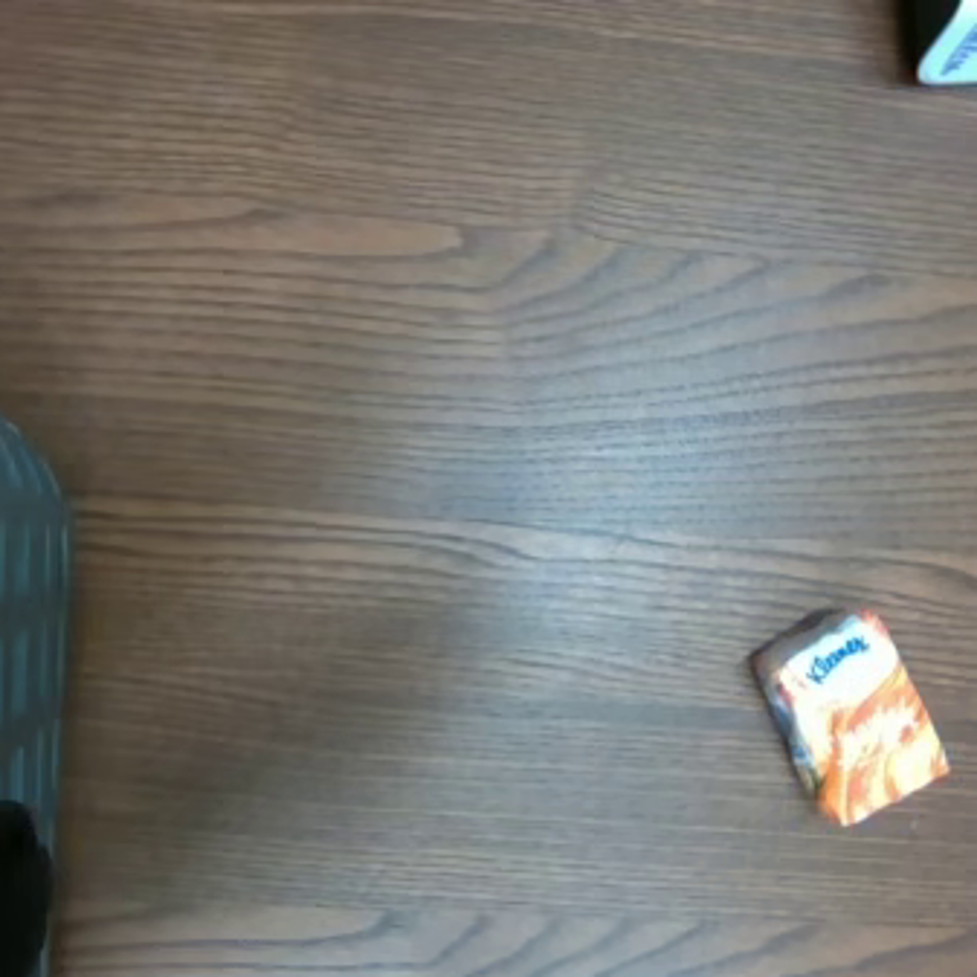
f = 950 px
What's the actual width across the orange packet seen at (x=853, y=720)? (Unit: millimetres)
Probably around 54 millimetres.

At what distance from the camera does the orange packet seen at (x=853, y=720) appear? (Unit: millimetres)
Roughly 375 millimetres from the viewpoint.

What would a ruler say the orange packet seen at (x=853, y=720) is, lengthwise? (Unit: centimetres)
Roughly 7.8 centimetres.

